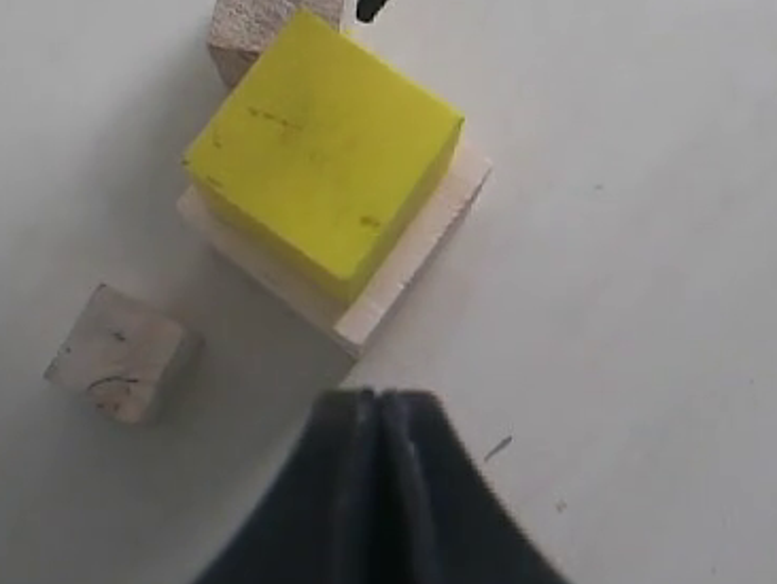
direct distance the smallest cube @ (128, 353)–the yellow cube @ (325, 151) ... 5.3 in
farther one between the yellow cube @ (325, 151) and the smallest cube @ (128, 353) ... the smallest cube
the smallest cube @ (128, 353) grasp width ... 1.6 in
